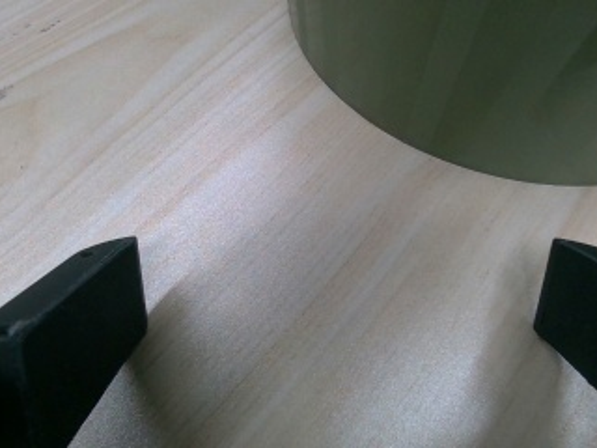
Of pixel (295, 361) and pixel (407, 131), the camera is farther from pixel (407, 131).
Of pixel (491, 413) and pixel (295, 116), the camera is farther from pixel (295, 116).
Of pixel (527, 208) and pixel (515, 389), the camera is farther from pixel (527, 208).
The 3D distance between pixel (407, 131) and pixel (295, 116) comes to 3.4 cm.
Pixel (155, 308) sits 9.9 cm from the camera.
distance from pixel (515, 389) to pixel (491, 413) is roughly 0.8 cm
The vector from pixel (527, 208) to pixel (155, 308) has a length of 10.2 cm.
